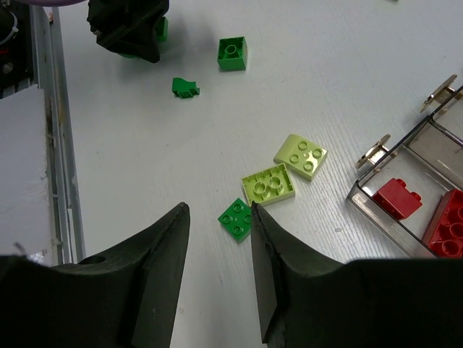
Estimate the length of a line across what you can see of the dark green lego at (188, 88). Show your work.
Real span: about 3.3 cm
Endpoints: (172, 88), (198, 88)
Apparent span = 198 - 172 = 26 px
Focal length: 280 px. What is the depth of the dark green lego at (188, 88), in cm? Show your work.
Depth = focal length * real span / apparent span = 280 * 3.3 / 26 = 35.5 cm
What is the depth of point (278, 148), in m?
0.32
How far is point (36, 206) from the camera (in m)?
0.38
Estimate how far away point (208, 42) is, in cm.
37.9
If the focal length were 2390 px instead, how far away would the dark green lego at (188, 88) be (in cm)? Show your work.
Depth = focal length * real span / apparent span = 2390 * 3.3 / 26 = 303.3 cm
